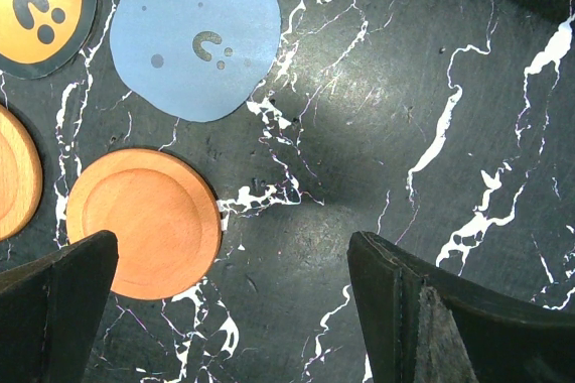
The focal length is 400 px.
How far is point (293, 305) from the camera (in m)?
0.237
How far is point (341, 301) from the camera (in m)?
0.234
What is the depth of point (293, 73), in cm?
20.6
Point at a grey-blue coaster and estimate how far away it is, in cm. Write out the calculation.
Pixel: (197, 22)
Edge pixels: (116, 9), (272, 61)
Apparent span = √((272 - 116)² + (61 - 9)²) = 164 px
Actual span ≈ 8.5 cm
Distance = focal length · actual span / apparent span = 400 · 8.5 / 164 = 20.7 cm
